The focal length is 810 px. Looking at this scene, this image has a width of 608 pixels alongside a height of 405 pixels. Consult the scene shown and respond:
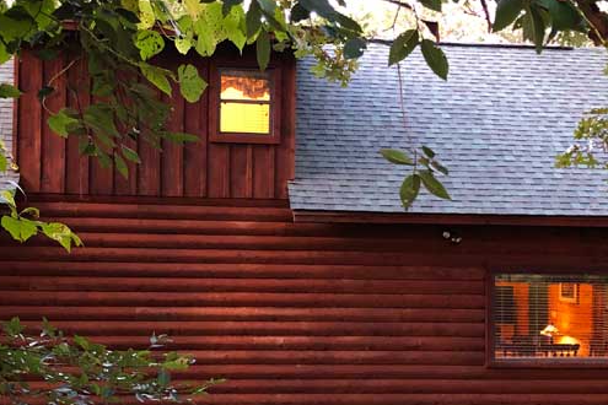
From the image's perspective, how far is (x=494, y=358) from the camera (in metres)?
9.50

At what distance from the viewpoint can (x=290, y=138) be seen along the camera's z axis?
9.37 meters

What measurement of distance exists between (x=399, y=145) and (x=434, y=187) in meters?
8.91

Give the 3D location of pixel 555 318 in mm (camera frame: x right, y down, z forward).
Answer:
(2966, 1369, 9688)

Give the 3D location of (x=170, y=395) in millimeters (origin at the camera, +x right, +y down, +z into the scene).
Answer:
(-400, 577, 2414)

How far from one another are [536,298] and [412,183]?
28.9 ft

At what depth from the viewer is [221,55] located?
9162 mm

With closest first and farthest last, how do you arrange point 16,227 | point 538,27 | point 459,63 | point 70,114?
point 538,27
point 70,114
point 16,227
point 459,63

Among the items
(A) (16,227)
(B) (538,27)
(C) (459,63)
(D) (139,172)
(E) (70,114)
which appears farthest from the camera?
(C) (459,63)

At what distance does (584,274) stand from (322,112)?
375cm

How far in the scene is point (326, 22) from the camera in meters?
1.29

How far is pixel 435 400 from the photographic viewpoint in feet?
31.0

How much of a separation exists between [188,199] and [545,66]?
633cm

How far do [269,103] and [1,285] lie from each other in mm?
3584

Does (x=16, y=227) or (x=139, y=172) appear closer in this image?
(x=16, y=227)

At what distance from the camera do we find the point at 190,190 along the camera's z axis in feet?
30.1

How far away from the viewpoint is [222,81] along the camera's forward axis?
30.6 feet

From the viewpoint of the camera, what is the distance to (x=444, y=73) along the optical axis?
1148 mm

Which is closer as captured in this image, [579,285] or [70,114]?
[70,114]

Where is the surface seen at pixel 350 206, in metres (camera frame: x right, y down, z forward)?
(0.50, 0.05, 8.84)

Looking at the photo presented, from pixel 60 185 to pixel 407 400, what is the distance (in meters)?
4.62

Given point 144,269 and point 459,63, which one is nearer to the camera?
point 144,269

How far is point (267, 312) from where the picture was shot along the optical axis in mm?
9249
